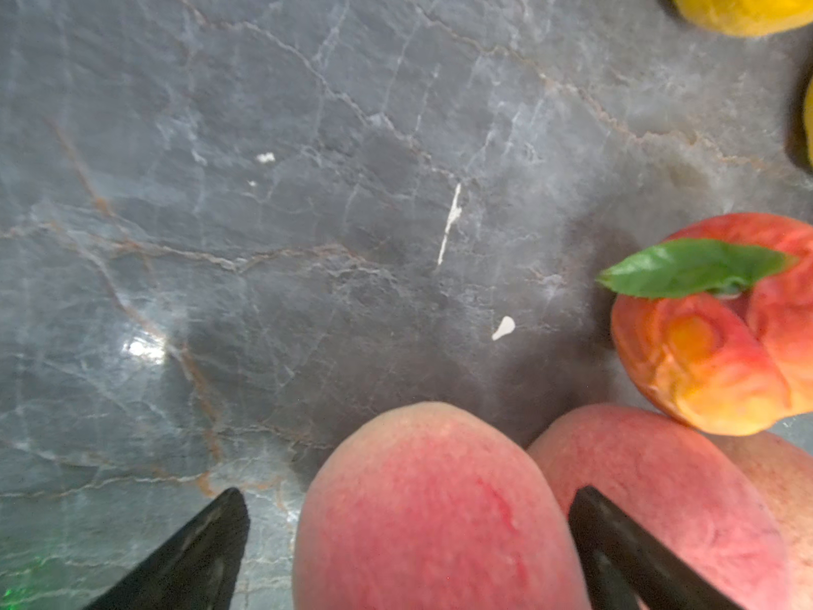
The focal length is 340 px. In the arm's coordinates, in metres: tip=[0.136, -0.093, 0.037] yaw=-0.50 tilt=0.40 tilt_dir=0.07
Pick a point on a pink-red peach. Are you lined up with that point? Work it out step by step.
Pink-red peach: at (432, 522)
Going straight down, the gripper lands at: (376, 431)
Gap right in the image: about -0.002 m
Gap up in the image: about 0.014 m (as if seen from straight overhead; perspective puts the point's pixel below the landing spot)
Image right, in the arm's axes = (cos(yaw), sin(yaw)) = (cos(-0.50), sin(-0.50)) = (0.878, -0.479)
Image up, in the arm's axes = (-sin(yaw), cos(yaw)) = (0.479, 0.878)
Move = gap right * image right + gap up * image up = -0.002 * (0.878, -0.479) + 0.014 * (0.479, 0.878) = (0.005, 0.013) m
Target = tip + move = (0.136, -0.093) + (0.005, 0.013) = (0.141, -0.080) m
Distance to move = sqrt(0.005^2 + 0.013^2) = 0.014 m
Lined up (within 0.02 m)? 0.014 < 0.02, so yes
